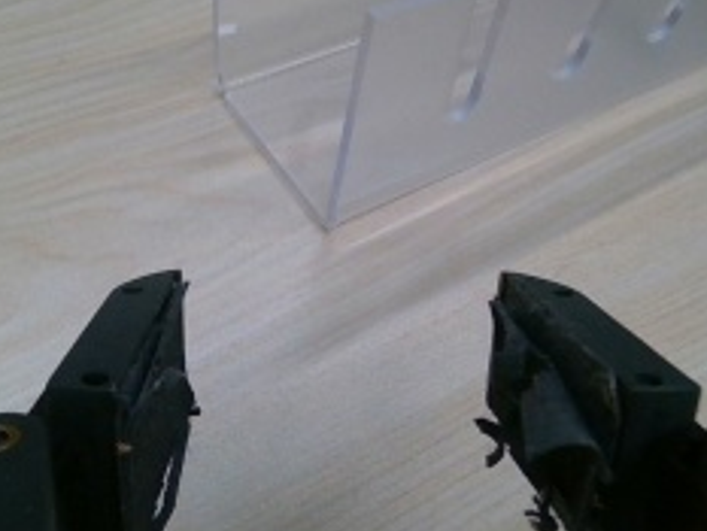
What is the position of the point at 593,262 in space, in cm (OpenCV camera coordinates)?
(6.8, -0.1, 19.6)

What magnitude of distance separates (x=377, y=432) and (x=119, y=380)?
95 millimetres

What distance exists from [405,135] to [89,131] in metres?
0.097

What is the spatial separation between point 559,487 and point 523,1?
11.6cm

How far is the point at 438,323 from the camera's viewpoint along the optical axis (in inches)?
6.95

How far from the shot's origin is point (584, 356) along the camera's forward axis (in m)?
0.082

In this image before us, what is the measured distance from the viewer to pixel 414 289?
7.15 inches

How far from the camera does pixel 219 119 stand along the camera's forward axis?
20.8 centimetres

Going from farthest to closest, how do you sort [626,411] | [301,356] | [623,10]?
[623,10], [301,356], [626,411]

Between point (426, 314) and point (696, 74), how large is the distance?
0.502 feet

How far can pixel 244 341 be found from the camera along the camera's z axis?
164mm

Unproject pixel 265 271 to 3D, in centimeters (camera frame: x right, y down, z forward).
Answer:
(-2.4, 0.2, 17.8)

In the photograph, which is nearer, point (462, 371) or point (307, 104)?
point (462, 371)

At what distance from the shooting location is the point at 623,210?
0.210 metres

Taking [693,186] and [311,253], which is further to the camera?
[693,186]

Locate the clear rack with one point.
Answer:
(432, 83)

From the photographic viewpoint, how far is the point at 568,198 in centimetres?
21.0

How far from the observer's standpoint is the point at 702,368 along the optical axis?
18.1cm
